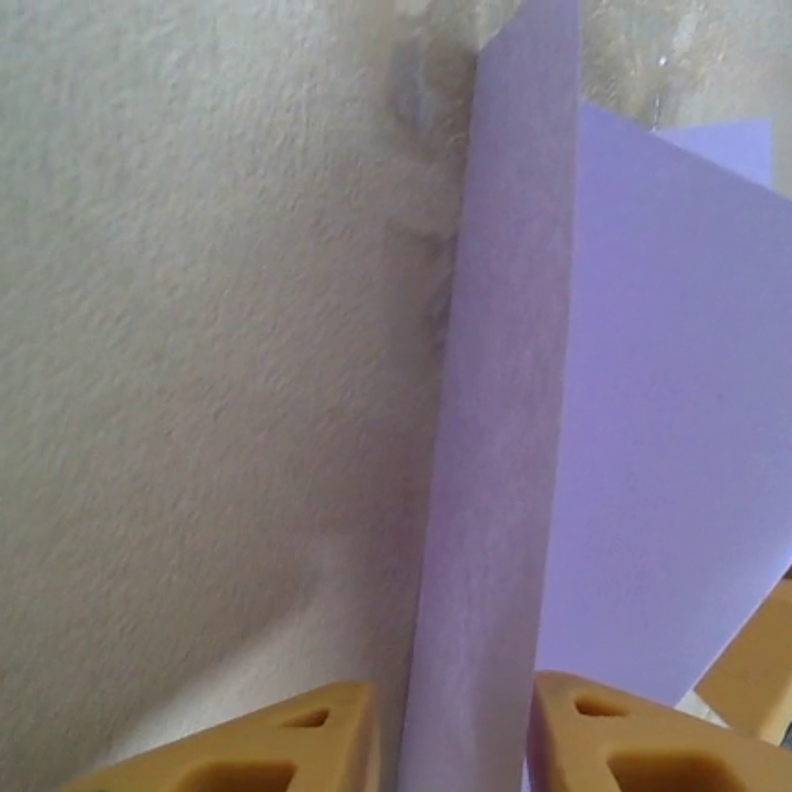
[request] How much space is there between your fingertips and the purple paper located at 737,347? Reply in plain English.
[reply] 6.6cm in a straight line.
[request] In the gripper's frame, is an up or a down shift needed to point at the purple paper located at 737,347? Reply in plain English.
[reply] Go up.
